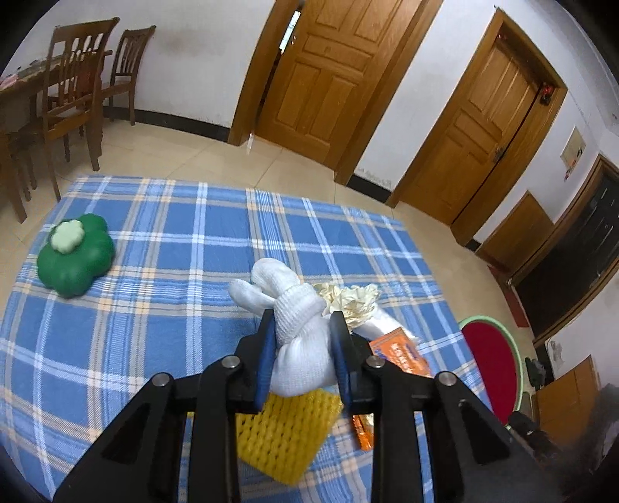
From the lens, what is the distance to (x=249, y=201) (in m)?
0.308

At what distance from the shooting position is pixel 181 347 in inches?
6.22

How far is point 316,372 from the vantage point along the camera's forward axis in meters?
0.095

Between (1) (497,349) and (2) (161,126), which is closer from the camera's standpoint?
(1) (497,349)

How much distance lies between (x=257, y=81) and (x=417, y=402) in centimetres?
185.6

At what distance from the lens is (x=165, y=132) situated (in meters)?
1.476

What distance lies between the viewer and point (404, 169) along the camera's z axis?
160.8cm

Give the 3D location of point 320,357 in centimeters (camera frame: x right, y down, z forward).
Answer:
(0.6, 4.4, 9.8)

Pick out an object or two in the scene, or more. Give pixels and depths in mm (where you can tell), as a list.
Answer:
- yellow foam net (286, 437)
- blue checked table (162, 247): 211 mm
- white knotted glove (300, 341): 102 mm
- orange box (400, 354): 147 mm
- bin (491, 371): 362 mm

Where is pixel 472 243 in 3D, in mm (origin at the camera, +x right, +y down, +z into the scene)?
(1660, -120, 1956)

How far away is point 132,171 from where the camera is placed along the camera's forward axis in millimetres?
1078

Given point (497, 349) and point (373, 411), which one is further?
point (497, 349)

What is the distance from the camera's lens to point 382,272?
0.306 m

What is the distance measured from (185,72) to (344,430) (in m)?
2.076

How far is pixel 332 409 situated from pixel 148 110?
7.528 ft

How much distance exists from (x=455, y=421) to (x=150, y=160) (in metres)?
1.688

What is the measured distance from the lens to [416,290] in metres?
0.307

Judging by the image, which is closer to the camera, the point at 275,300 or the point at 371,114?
the point at 275,300
